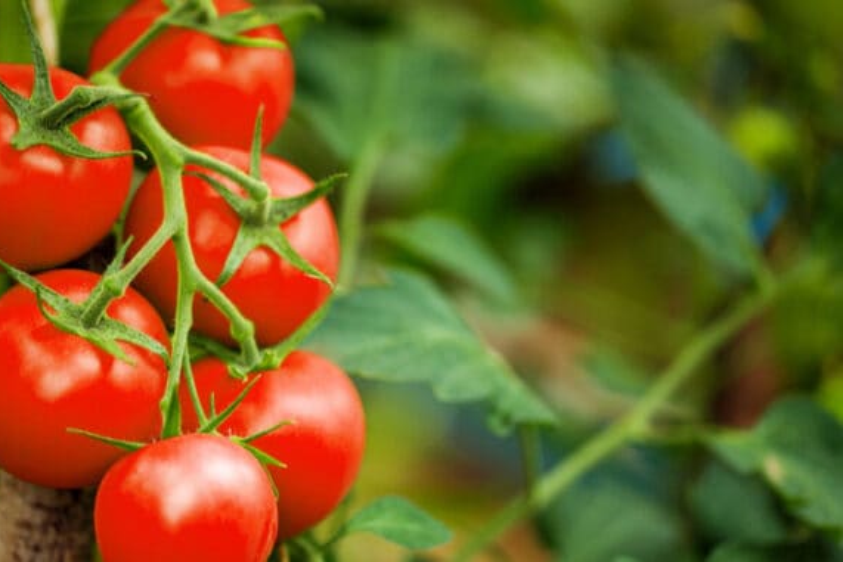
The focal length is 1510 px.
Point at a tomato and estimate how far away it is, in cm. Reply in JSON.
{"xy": [12, 179], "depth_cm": 43.5}
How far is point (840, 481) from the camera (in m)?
0.604
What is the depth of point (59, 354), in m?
0.427
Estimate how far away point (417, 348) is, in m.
0.567
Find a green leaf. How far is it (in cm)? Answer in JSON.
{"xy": [422, 347], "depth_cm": 57.0}
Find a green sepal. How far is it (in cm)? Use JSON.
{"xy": [74, 323], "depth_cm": 42.6}
